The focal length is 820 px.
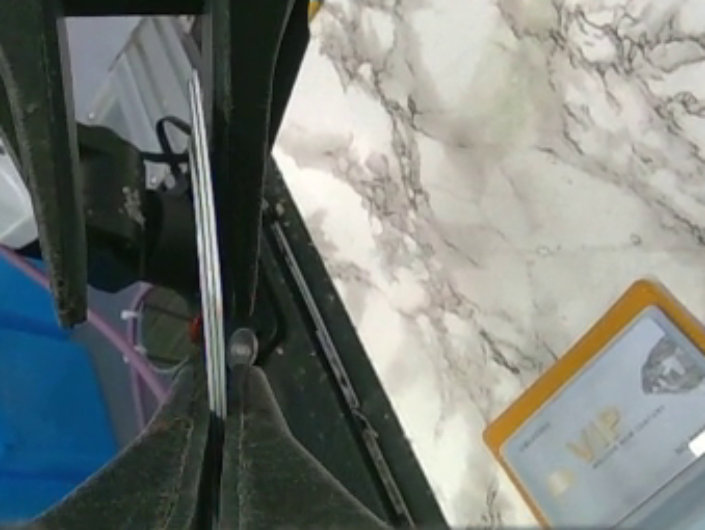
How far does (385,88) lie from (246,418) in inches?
16.16

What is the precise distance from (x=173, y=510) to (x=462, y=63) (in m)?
0.410

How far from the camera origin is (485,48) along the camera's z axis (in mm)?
450

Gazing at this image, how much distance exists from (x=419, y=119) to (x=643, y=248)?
0.159 m

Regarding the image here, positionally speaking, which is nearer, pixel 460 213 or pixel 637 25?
pixel 637 25

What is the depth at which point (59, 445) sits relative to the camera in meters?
0.565

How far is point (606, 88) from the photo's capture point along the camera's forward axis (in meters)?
0.392

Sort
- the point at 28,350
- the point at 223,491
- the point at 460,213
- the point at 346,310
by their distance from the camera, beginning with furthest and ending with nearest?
1. the point at 28,350
2. the point at 346,310
3. the point at 460,213
4. the point at 223,491

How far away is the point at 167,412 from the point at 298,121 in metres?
0.453

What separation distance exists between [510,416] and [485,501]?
4.3cm

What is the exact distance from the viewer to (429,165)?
459 mm

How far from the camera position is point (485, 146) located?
43.5 cm

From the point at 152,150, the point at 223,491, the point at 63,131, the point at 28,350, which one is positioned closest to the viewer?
the point at 223,491

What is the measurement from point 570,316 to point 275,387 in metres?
0.201

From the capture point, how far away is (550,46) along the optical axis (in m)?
0.420

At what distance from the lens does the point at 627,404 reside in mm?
341

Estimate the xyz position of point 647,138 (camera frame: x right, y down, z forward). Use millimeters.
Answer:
(128, -55, 372)

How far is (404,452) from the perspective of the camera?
1.403 feet

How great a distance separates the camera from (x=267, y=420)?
10.8 cm

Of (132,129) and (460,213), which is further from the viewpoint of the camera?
(132,129)

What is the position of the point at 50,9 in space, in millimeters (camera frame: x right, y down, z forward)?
(-48, -41, 125)

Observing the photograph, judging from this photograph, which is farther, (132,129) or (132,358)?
(132,129)

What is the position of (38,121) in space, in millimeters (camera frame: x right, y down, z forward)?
(-50, -23, 125)
